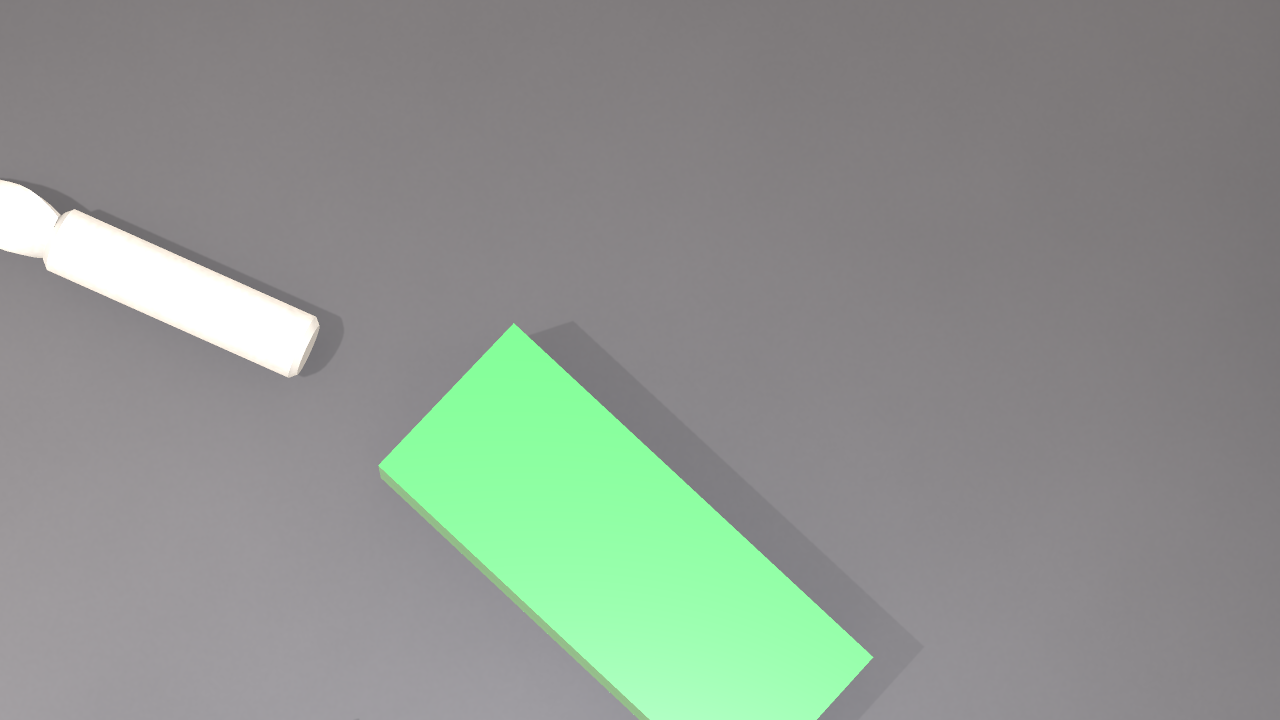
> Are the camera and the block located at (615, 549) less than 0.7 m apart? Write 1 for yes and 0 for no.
1
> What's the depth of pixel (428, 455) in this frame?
0.391 m.
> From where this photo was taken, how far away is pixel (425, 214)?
0.412 m.
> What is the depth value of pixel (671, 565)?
0.391 m.
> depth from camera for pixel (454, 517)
0.390 m.
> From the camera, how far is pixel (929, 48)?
0.420 m.
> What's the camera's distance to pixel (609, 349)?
0.411 m.
